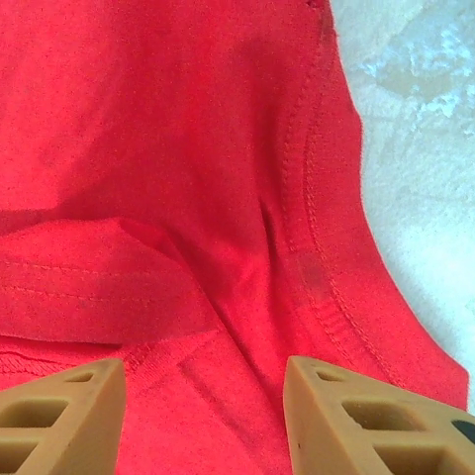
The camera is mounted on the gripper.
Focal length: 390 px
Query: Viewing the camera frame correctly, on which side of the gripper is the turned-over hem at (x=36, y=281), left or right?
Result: left
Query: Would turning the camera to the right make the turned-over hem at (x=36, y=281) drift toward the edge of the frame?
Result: yes
